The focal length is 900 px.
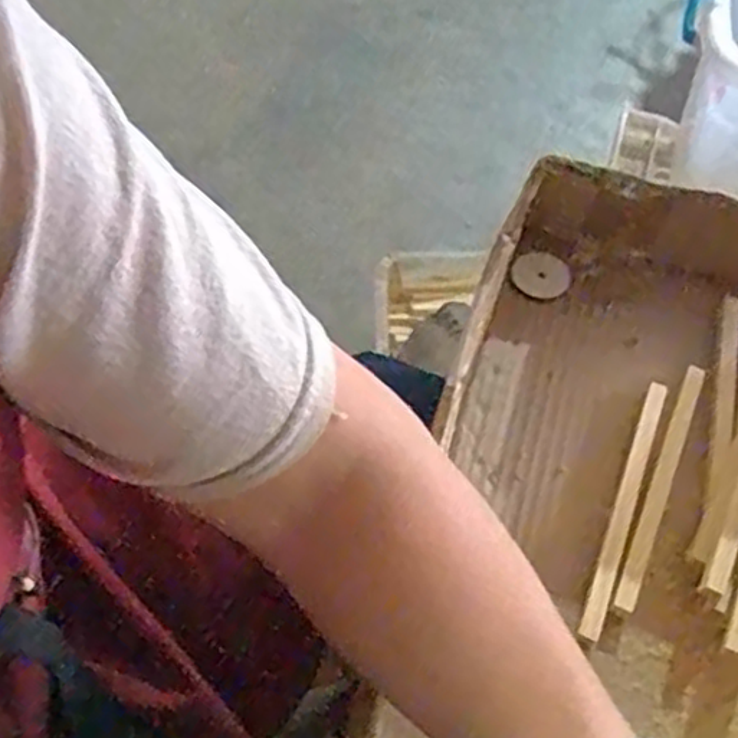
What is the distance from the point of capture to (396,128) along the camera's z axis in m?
1.584

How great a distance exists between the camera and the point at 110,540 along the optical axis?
52.3 cm

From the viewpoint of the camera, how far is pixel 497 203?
1.468 m

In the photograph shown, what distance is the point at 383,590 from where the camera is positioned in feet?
1.110

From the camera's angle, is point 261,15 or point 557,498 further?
point 261,15

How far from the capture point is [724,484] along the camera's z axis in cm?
49.0

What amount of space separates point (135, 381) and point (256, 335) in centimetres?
4.4

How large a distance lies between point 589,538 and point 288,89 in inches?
51.67

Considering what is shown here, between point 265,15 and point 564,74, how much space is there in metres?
0.584

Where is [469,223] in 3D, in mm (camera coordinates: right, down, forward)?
(162, -233, 1454)

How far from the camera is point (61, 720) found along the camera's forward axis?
485 millimetres

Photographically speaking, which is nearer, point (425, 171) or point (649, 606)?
point (649, 606)

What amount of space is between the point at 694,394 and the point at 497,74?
1.204m

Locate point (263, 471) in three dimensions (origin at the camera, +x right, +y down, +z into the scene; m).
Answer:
(-0.037, 0.036, 0.317)

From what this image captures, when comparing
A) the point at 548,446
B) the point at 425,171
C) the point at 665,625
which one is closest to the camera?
the point at 665,625

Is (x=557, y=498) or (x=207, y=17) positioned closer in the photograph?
(x=557, y=498)

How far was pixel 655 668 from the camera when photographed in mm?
449

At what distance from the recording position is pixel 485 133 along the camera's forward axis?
5.109ft

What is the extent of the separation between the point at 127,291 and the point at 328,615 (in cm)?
15.6

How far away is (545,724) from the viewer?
33.6 centimetres

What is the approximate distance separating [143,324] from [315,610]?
143 mm

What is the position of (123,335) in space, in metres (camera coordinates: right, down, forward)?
(-0.075, -0.010, 0.275)

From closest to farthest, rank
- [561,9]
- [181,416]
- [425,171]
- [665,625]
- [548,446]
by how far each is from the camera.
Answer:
[181,416] → [665,625] → [548,446] → [425,171] → [561,9]
